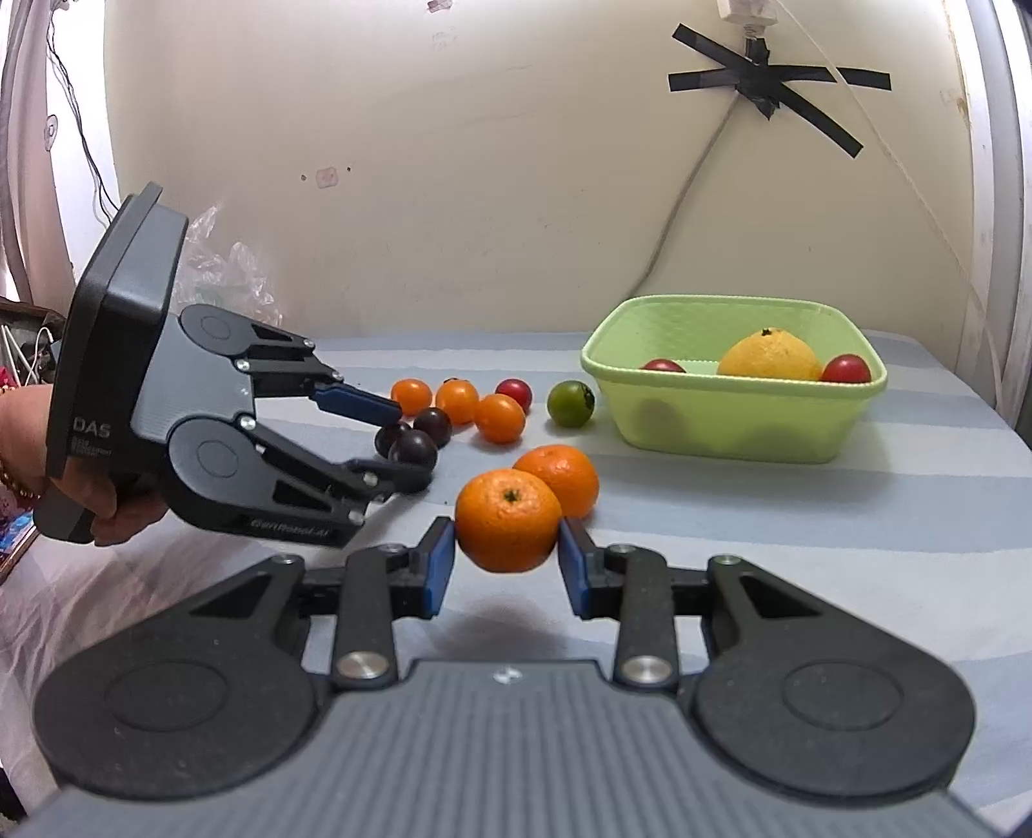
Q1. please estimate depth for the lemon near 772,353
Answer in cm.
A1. 22.5 centimeters

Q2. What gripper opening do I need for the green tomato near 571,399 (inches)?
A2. 1.2 inches

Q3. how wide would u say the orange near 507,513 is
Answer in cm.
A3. 3.1 centimeters

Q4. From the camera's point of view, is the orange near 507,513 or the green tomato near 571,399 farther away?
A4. the green tomato

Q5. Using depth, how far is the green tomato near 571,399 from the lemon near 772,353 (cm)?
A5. 12.6 centimeters

